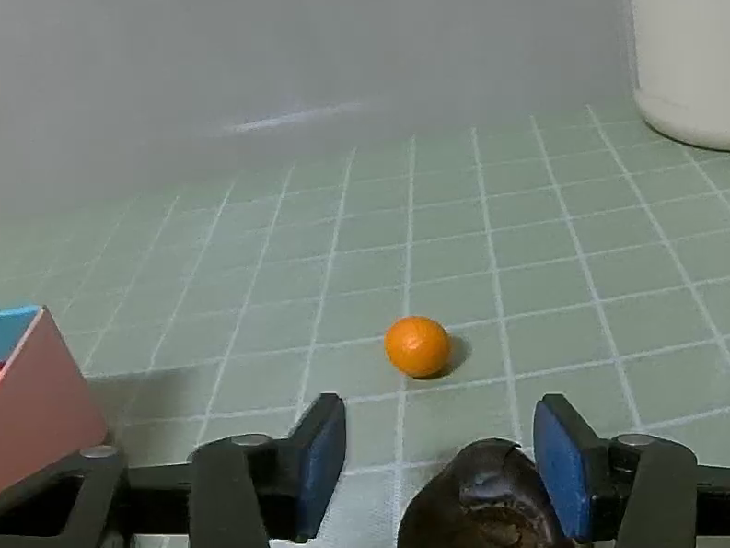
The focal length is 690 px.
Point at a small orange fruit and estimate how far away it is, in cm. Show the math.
Location: (420, 346)
Endpoints: (385, 347), (450, 347)
Apparent size = 450 - 385 = 65 px
True size ~ 2.2 cm
Depth = focal length * true size / apparent size = 690 * 2.2 / 65 = 23.4 cm
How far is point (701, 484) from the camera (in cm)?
9.4
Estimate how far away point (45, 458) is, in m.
0.19
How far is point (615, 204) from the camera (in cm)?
31.4
